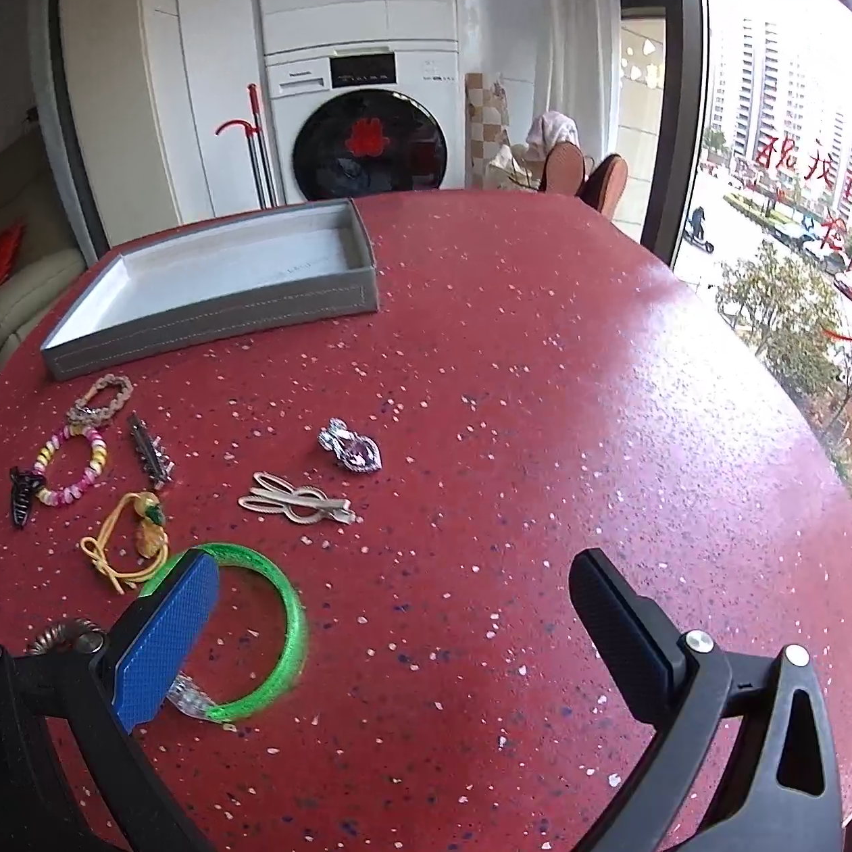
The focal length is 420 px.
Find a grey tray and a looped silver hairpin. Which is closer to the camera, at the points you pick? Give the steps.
Grey tray: pixel (296, 265), depth ≈ 36.0 cm
Looped silver hairpin: pixel (356, 450), depth ≈ 20.0 cm
Comparison: 20.0 < 36.0
Closer to the camera: looped silver hairpin
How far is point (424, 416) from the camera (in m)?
0.224
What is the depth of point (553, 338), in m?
0.269
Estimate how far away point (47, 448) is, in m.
0.217
